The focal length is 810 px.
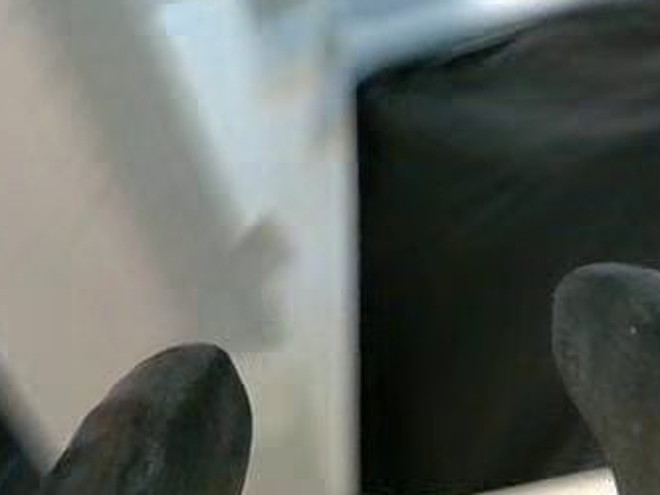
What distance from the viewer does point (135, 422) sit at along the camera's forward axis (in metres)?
0.073

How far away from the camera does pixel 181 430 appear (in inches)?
3.02

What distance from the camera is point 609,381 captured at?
8.3 cm

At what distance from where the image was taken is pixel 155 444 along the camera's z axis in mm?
72

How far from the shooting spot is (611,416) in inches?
3.33

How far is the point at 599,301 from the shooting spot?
87 mm

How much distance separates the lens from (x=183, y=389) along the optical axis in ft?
0.266

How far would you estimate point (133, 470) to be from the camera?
0.223 feet
